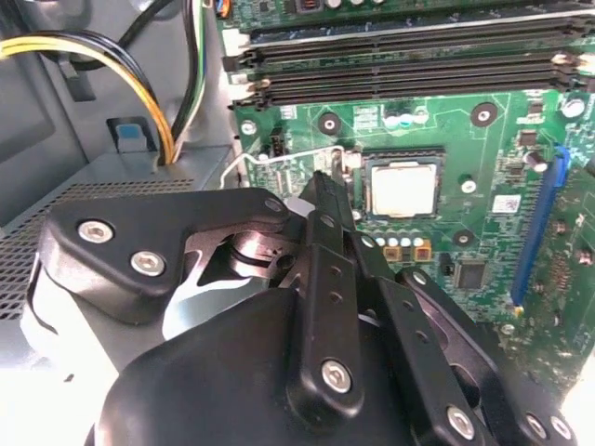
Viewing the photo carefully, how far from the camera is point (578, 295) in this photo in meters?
0.165

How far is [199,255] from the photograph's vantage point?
99mm

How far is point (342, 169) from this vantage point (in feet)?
0.661

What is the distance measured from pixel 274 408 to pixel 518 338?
0.748 ft

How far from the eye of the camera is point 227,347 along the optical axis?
0.069m

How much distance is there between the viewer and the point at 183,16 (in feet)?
0.555

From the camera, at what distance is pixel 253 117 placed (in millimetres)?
195

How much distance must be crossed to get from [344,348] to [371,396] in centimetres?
1.1

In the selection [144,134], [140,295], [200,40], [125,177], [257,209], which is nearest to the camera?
[140,295]

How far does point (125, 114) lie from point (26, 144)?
0.175ft

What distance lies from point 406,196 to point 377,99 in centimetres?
5.4

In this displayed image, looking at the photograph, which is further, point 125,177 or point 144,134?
point 144,134

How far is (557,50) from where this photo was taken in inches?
6.06

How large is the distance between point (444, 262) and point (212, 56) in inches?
7.02

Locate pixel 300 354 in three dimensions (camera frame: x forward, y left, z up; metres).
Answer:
(0.067, -0.001, -0.024)

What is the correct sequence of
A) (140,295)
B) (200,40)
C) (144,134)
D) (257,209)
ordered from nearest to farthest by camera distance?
(140,295), (257,209), (200,40), (144,134)

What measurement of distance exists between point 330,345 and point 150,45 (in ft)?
0.614

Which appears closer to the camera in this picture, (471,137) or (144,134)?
(471,137)

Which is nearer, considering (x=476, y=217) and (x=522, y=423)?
(x=522, y=423)

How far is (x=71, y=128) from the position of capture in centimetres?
22.5

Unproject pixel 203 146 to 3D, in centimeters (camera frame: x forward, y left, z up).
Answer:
(21.9, 5.5, 4.4)

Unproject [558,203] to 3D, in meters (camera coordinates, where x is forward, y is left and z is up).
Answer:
(0.181, -0.130, 0.008)

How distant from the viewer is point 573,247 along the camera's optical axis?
169mm
